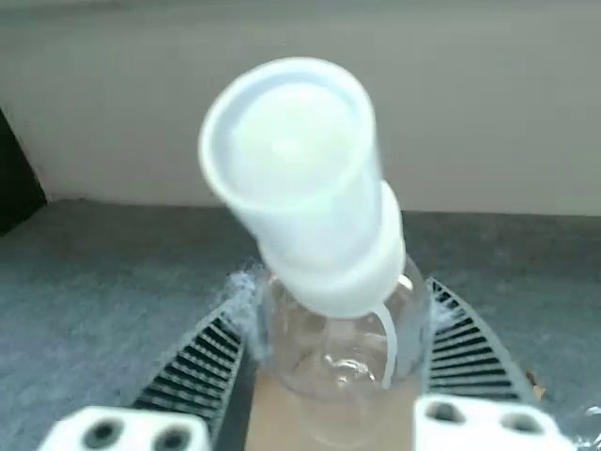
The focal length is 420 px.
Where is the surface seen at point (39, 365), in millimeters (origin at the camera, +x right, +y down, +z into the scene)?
(-212, 115, 346)

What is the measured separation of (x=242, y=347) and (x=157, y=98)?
42.2 centimetres

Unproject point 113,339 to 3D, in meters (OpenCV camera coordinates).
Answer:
(-0.157, 0.097, 0.358)

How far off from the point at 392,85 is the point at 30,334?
0.397 m

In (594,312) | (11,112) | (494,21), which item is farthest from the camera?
(11,112)

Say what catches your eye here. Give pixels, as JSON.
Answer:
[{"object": "clear bottle", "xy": [329, 349]}]

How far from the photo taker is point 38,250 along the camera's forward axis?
1.597 ft

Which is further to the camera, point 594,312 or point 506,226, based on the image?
point 506,226

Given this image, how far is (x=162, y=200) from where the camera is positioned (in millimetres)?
551

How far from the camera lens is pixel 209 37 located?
411mm

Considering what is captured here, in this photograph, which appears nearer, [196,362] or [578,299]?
[196,362]

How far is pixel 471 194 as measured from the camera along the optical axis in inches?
17.47

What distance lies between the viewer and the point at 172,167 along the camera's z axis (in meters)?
0.519

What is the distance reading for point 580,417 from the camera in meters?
0.255

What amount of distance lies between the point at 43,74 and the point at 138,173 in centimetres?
14.8

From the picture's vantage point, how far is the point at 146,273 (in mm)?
424

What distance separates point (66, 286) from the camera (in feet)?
1.398

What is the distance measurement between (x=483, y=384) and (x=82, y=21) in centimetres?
49.6
